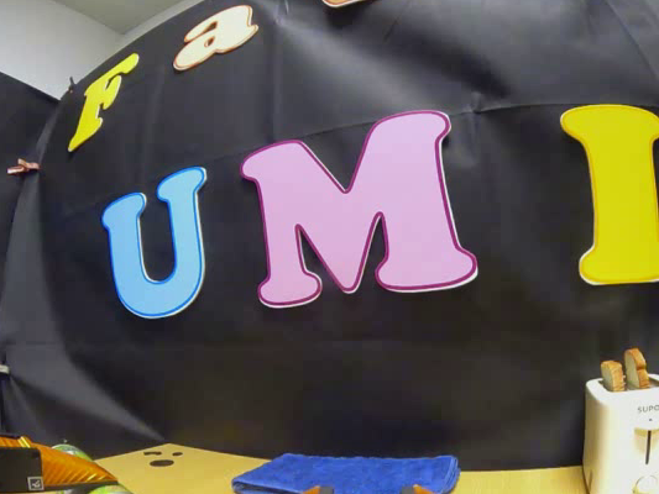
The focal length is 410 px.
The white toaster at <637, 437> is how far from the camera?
Approximately 28.5 cm.

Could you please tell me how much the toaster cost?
Sorry, I can't tell from the photo.

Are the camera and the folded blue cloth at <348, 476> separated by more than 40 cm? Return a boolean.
true

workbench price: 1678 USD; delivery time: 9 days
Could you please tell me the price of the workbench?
It is 1678 USD.

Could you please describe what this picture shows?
The picture shows a table with a folded blue cloth and a white toaster holding bread, in front of a black backdrop decorated with large colourful letters.

